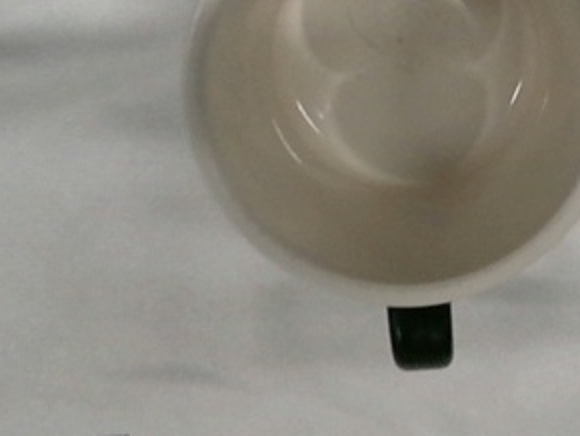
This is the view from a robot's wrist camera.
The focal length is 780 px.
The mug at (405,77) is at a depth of 23.3 centimeters.
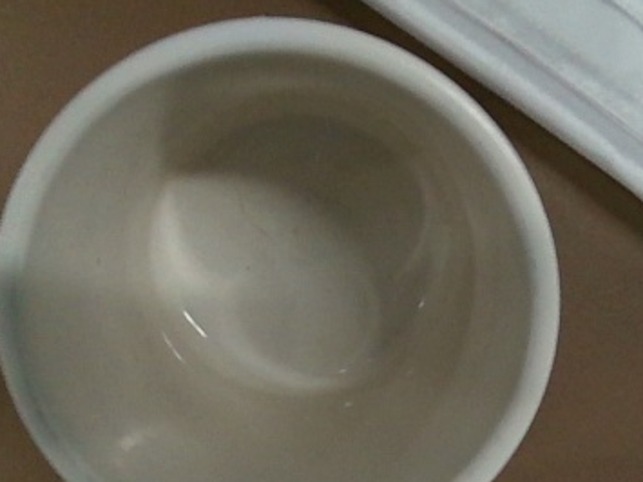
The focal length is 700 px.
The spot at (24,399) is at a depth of 11.7 centimeters.
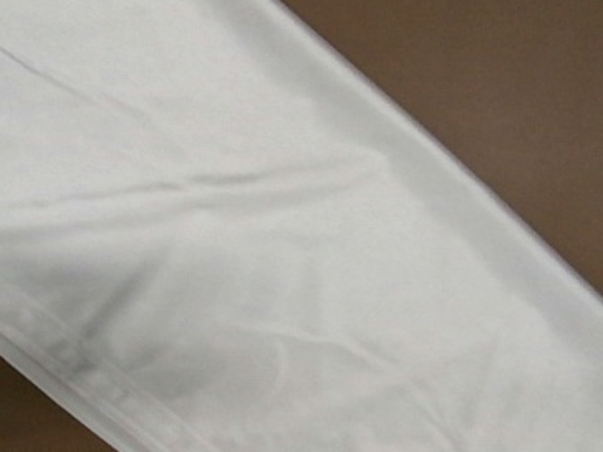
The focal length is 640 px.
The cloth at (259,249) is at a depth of 46.4 centimeters.
